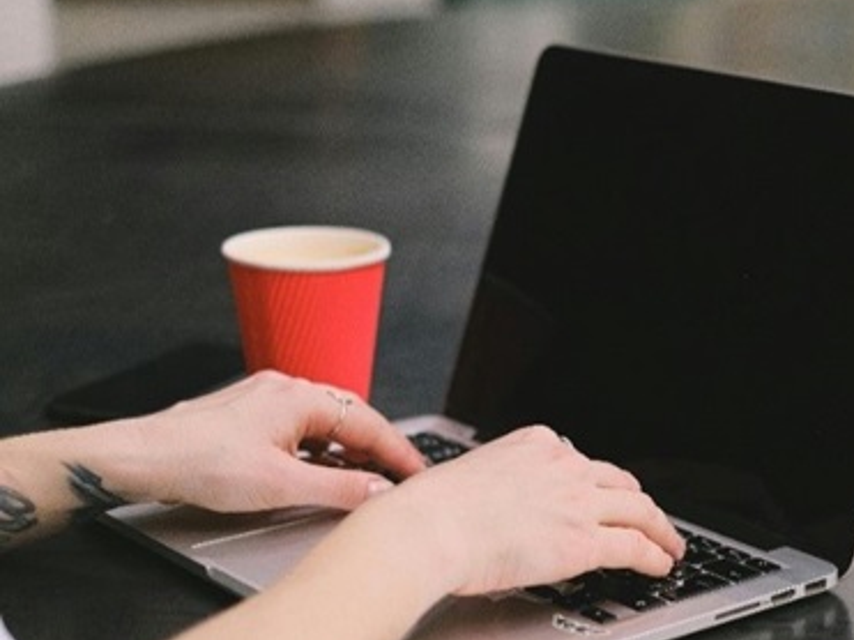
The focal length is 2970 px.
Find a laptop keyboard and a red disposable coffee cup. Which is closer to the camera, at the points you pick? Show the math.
Laptop keyboard: at (631, 585), depth ≈ 131.8 cm
Red disposable coffee cup: at (309, 300), depth ≈ 153.9 cm
Depths: 131.8 < 153.9
Closer: laptop keyboard
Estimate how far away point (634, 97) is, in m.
1.515
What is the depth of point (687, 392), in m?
1.443
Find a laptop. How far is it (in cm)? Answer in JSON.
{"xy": [668, 351], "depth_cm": 145.9}
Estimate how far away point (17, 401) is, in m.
1.610
